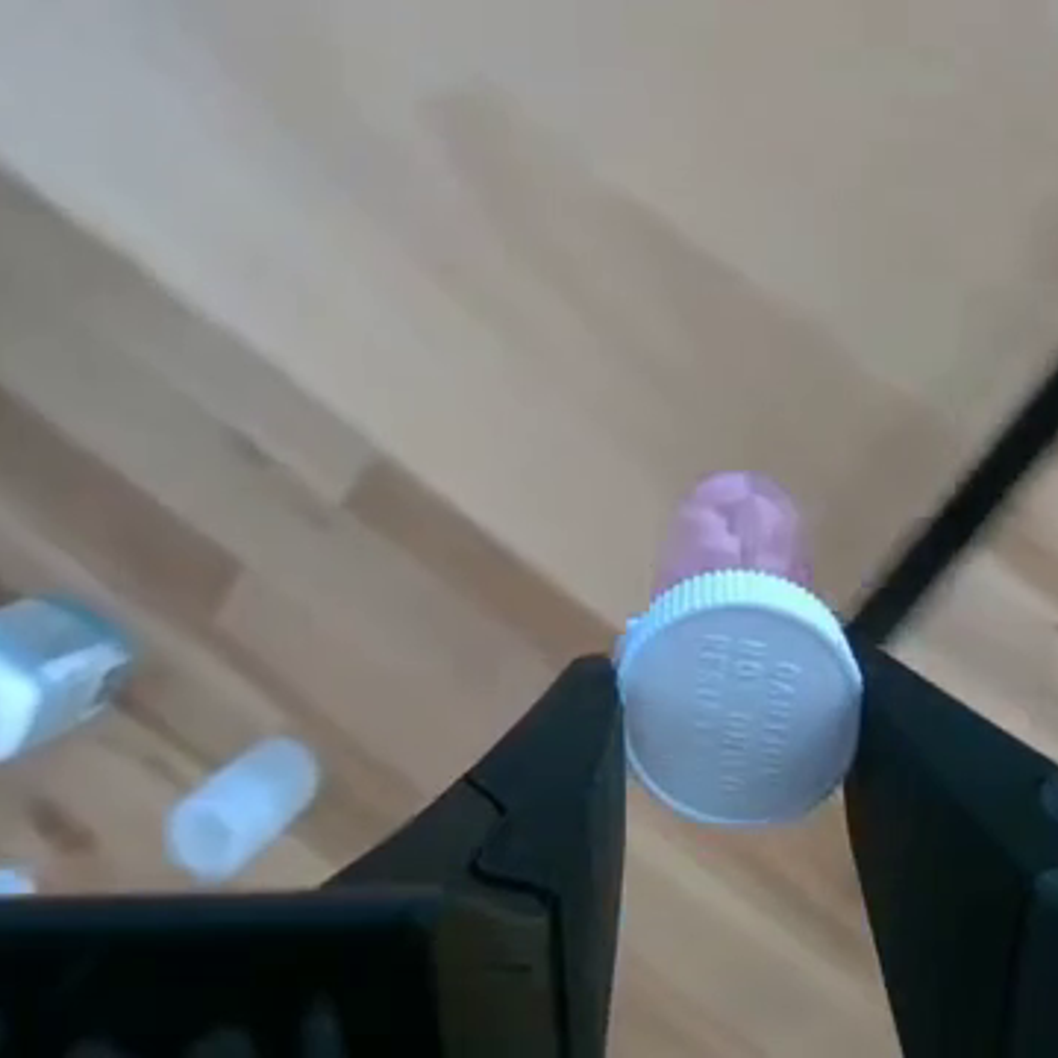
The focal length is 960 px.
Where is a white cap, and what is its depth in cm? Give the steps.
Position in the image: (739, 674)
Endpoints: (739, 571), (739, 824)
Apparent span = 824 - 571 = 253 px
Real span ≈ 2.7 cm
Distance = focal length * real span / apparent span = 960 * 2.7 / 253 = 10.2 cm
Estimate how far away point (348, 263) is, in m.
0.215
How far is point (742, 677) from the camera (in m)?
0.097
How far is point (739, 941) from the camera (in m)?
0.398
